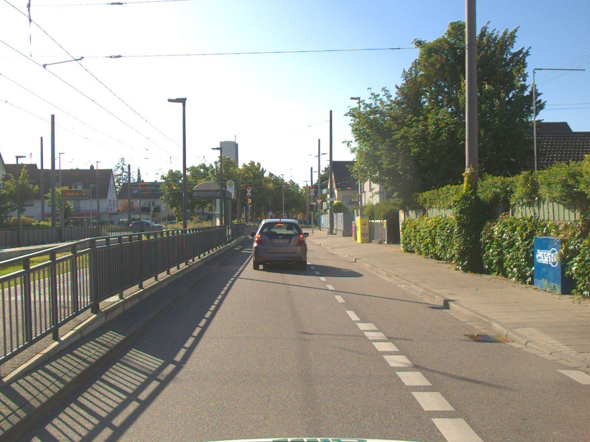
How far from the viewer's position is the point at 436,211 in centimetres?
2094

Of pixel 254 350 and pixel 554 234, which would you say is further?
pixel 554 234

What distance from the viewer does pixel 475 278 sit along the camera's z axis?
14.0m

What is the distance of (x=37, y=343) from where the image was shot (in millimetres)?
5940

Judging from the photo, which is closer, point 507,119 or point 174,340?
point 174,340

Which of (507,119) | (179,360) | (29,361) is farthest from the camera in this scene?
(507,119)

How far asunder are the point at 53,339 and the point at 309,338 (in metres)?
3.08

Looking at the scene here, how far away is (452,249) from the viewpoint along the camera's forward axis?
18.1 m

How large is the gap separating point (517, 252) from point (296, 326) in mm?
6919

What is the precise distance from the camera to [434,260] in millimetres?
19754

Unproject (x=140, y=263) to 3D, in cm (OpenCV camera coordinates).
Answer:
(-278, 74, 1067)

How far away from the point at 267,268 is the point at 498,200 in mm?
7228

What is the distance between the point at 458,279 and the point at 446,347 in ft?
23.0

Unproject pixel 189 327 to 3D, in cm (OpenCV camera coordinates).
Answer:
(-150, 144, 844)

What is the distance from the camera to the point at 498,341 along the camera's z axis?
7635 millimetres

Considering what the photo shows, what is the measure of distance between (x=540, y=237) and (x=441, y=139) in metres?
11.5

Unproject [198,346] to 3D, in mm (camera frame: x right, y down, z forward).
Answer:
(-1158, 1433, 7109)

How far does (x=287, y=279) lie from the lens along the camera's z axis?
15373 millimetres

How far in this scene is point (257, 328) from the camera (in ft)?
27.7

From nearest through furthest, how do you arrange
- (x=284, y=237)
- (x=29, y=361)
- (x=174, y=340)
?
1. (x=29, y=361)
2. (x=174, y=340)
3. (x=284, y=237)

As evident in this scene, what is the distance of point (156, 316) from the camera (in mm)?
8762

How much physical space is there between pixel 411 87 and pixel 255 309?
17948mm
